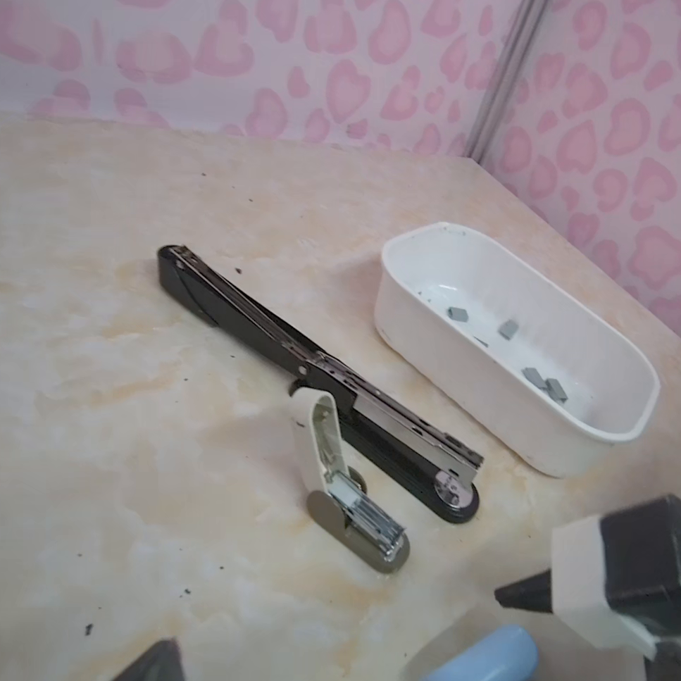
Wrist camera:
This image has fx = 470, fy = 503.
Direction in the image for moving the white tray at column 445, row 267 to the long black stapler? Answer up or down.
Down
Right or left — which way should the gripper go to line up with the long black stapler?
Right
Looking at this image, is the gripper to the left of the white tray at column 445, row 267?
Yes
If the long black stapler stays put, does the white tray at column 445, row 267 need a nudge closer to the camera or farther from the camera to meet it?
Closer
